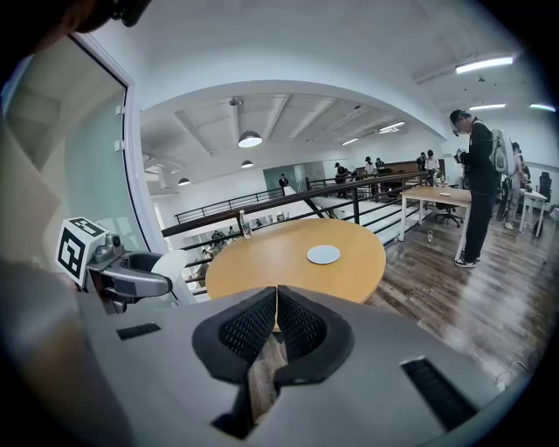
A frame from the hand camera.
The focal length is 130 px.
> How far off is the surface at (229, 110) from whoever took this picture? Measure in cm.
approx. 319.7 centimetres
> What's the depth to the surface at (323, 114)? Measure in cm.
approx. 437.2 centimetres
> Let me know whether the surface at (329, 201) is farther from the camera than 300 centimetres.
yes
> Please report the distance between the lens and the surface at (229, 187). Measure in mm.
approx. 6529 millimetres
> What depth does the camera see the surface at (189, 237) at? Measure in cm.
approx. 639.8 centimetres
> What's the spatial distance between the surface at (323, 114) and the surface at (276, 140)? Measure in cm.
approx. 286.1 centimetres
